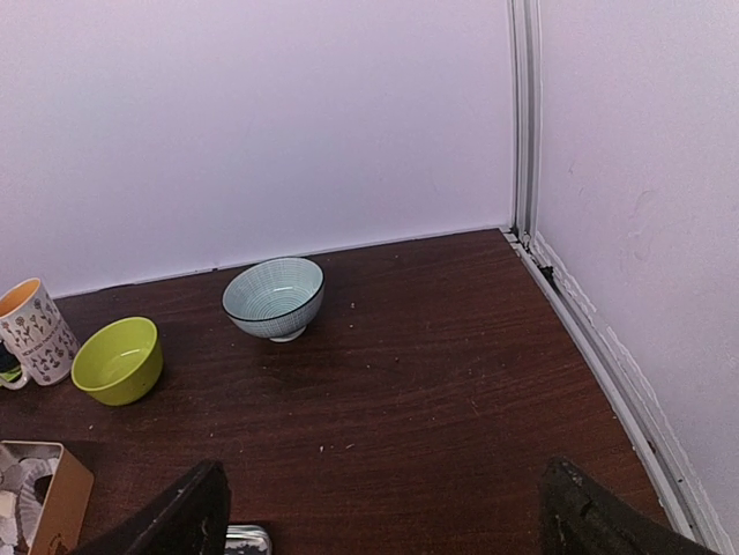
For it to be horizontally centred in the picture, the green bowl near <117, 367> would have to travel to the right.
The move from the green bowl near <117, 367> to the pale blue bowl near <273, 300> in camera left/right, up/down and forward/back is 18.7 cm right, 8.0 cm up and 5.4 cm forward.
